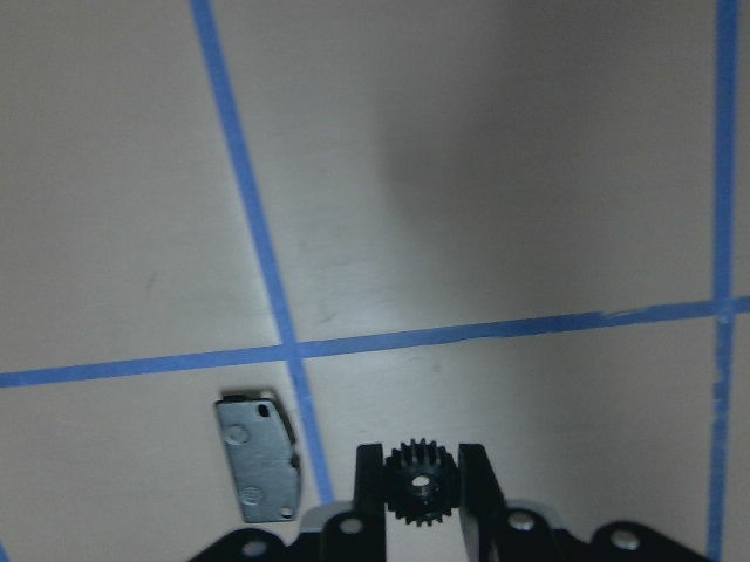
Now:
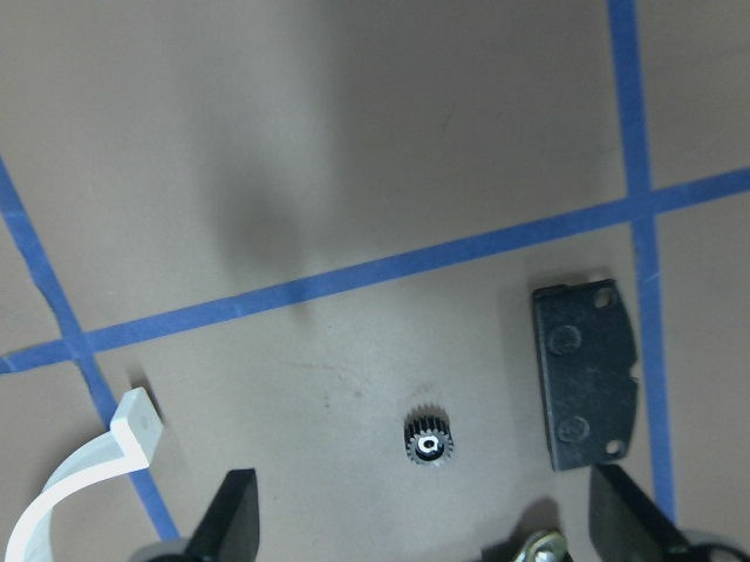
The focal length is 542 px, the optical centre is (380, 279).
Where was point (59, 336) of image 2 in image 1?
out of view
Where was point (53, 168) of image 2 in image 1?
out of view
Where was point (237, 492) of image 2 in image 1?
on the gripper
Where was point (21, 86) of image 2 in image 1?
out of view
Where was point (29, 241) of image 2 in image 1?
out of view
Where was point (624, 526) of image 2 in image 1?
on the gripper
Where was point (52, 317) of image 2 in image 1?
out of view
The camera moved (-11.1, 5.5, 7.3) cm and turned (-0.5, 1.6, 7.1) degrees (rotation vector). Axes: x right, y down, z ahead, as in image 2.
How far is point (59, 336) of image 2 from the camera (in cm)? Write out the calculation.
Same point in image 1: out of view, so can't triangulate
Depth by eye ≈ 23.4 cm
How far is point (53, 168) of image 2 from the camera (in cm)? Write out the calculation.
Same point in image 1: out of view, so can't triangulate
Depth by eye ≈ 21.2 cm
